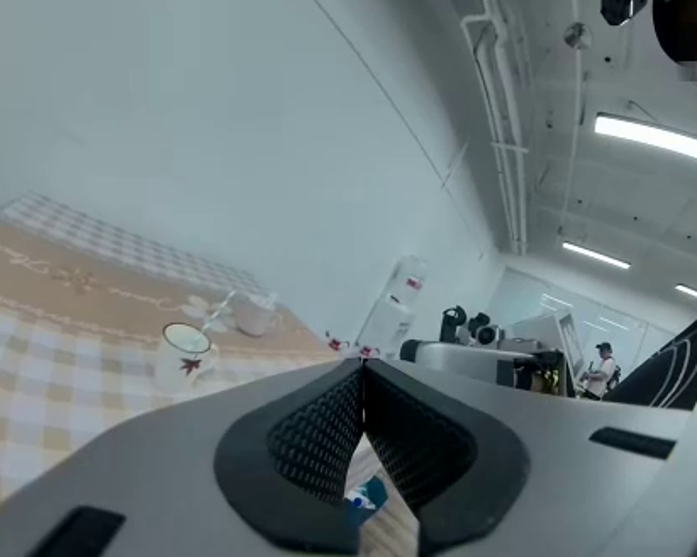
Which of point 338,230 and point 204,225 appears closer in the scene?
point 204,225

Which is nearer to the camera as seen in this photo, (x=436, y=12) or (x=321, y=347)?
(x=321, y=347)

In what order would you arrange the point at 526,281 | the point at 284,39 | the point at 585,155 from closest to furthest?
the point at 284,39 < the point at 585,155 < the point at 526,281

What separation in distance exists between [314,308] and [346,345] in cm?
62.2

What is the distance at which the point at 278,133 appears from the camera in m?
1.080

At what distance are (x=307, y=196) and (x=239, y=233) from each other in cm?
42.5

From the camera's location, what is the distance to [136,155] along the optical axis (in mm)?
743

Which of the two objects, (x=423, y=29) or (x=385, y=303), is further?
(x=385, y=303)

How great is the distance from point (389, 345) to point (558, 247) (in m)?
4.593

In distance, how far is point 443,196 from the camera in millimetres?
2393

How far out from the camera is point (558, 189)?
129.05 inches

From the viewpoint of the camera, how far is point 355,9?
3.076ft

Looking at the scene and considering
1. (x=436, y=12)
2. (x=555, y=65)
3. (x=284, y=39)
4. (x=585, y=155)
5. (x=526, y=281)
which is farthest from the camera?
(x=526, y=281)

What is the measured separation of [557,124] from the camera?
2.303m

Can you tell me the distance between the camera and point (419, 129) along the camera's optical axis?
1.748m

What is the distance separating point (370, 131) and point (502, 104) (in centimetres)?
157.7

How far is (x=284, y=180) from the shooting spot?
48.03 inches

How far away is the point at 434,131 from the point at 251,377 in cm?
220.8

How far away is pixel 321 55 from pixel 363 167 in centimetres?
72.6

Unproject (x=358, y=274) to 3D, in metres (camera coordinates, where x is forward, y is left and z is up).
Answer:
(1.962, -0.077, 0.031)

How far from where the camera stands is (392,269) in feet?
7.450

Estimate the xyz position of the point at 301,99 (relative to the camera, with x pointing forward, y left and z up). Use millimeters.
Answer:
(1059, 247, 871)

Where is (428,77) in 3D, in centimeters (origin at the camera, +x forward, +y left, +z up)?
(154.9, -61.9, 154.4)
